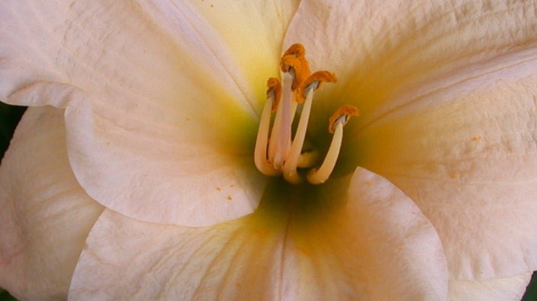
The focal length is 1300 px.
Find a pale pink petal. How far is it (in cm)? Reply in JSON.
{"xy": [499, 76], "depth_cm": 22.8}
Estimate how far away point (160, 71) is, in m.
0.236
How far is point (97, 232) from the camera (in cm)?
22.3
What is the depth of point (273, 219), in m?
0.242
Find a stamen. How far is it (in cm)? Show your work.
Pixel: (299, 135)
Opposite edges: (288, 182), (312, 82)
Span in the image = √((312 − 288)² + (182 − 82)²) = 103 px
Real span ≈ 1.9 cm
Distance from the camera = focal length × real span ÷ span in the image = 1300 × 1.9 ÷ 103 = 24.0 cm
